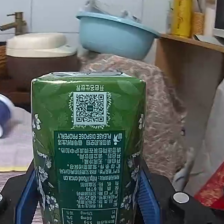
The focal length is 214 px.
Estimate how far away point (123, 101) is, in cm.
8.3
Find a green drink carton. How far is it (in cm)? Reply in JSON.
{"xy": [87, 168], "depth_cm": 8.6}
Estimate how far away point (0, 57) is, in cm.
75.0
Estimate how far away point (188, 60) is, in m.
1.092
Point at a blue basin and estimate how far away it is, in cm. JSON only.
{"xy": [115, 33], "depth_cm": 72.3}
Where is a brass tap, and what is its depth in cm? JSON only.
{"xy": [15, 25], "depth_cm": 95.4}
